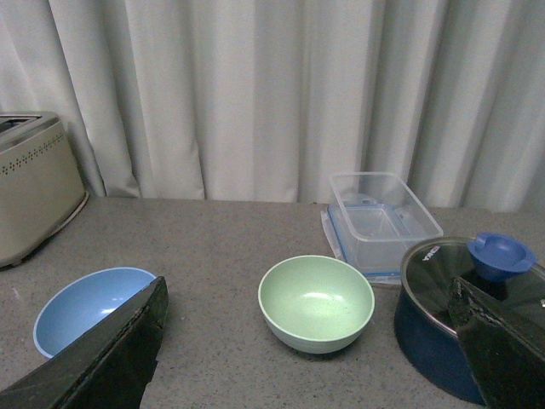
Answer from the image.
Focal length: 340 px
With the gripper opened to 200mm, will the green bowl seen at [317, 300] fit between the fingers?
yes
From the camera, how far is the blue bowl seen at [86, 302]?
approximately 420mm
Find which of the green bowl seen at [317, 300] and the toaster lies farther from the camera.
the toaster
